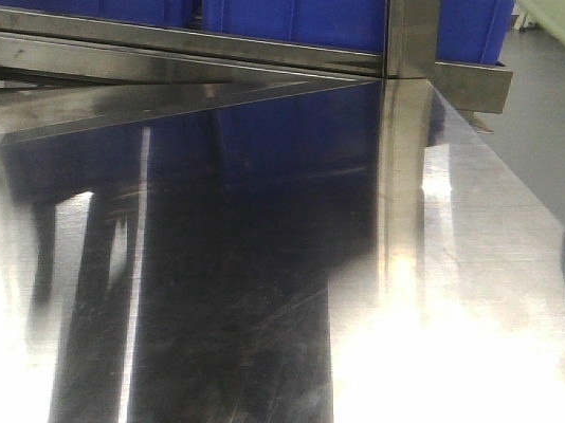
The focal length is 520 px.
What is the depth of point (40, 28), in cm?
71.6
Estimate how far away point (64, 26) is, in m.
0.719
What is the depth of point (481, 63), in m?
0.783
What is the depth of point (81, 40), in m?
0.717
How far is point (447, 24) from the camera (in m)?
0.770
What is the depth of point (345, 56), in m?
0.752
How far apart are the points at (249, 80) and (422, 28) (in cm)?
24.5
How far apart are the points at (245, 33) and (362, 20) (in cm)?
17.1
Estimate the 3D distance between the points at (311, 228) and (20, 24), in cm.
58.9
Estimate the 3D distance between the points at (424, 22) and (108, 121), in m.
0.473
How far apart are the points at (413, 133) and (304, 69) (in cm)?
18.2
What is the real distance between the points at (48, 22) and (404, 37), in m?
0.488
